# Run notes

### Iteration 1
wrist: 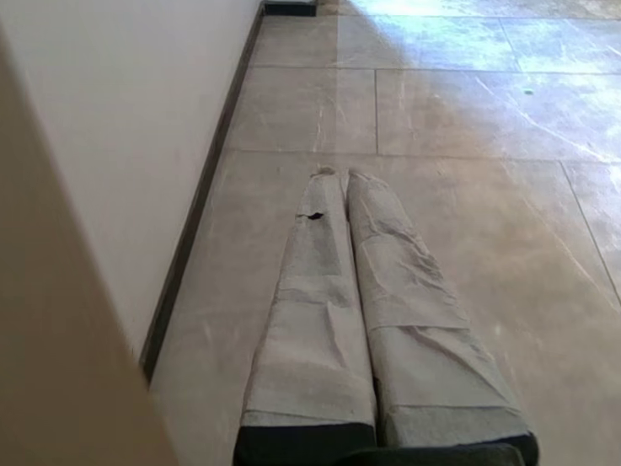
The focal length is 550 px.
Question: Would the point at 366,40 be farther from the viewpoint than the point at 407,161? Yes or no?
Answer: Yes.

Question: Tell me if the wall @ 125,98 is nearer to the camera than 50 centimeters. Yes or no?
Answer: No.

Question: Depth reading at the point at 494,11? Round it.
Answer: Approximately 182 centimeters.

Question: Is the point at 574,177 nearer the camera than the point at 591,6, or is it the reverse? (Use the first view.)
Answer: The point at 574,177.


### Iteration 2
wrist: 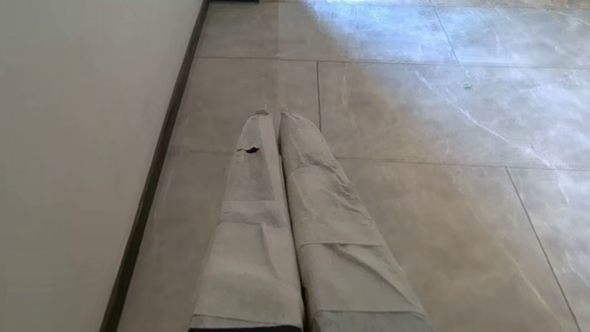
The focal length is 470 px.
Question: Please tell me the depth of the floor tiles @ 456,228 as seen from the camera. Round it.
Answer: Approximately 96 centimeters.


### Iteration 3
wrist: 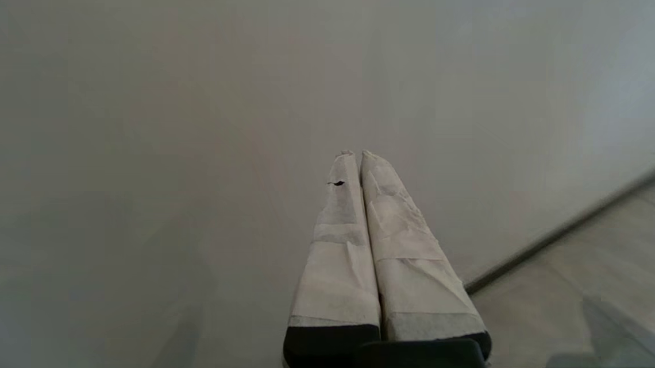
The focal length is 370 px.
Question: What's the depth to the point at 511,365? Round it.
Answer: Approximately 72 centimeters.

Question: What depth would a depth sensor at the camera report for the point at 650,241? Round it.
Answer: Approximately 91 centimeters.

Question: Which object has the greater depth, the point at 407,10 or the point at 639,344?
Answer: The point at 639,344.

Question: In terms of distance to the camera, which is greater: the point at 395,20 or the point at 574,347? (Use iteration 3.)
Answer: The point at 574,347.

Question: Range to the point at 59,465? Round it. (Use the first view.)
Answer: Approximately 26 centimeters.

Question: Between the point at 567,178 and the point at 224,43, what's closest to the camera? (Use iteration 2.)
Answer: The point at 567,178.

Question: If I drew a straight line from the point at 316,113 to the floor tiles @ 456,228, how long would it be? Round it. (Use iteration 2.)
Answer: Approximately 43 centimeters.

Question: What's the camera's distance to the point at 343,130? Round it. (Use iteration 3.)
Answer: Approximately 43 centimeters.

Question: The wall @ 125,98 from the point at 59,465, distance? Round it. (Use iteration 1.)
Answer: Approximately 56 centimeters.

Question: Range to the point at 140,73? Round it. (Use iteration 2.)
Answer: Approximately 86 centimeters.

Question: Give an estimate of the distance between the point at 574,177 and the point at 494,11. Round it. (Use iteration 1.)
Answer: Approximately 88 centimeters.

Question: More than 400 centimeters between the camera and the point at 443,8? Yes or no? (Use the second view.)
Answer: No.

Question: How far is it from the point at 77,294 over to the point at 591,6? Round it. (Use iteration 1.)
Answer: Approximately 205 centimeters.

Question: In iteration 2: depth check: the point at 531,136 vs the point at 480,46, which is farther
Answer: The point at 480,46.

